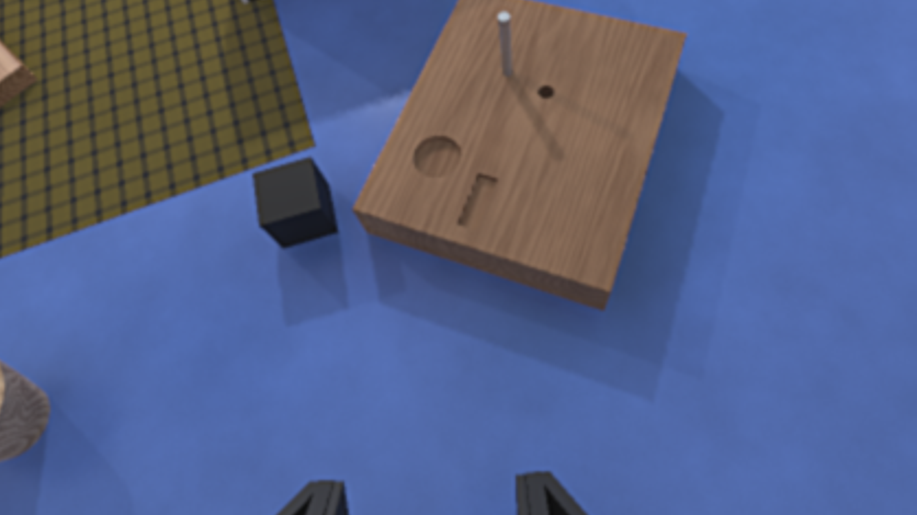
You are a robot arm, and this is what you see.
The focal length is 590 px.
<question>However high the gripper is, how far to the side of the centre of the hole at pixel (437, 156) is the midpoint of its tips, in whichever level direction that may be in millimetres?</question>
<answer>147 millimetres.</answer>
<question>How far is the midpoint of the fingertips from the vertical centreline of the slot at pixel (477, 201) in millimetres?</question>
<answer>120 millimetres.</answer>
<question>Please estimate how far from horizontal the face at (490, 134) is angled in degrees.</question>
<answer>0 degrees.</answer>
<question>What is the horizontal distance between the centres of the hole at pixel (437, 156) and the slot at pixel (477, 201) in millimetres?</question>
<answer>31 millimetres.</answer>
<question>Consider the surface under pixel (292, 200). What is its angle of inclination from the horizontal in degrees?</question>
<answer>0 degrees.</answer>
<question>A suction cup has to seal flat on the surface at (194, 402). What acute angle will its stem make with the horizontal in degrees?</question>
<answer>90 degrees.</answer>
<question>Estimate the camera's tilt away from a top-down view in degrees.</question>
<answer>22 degrees.</answer>
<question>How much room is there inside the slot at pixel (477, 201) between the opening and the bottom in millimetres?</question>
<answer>3 millimetres.</answer>
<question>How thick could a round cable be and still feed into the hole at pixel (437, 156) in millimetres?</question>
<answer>23 millimetres.</answer>
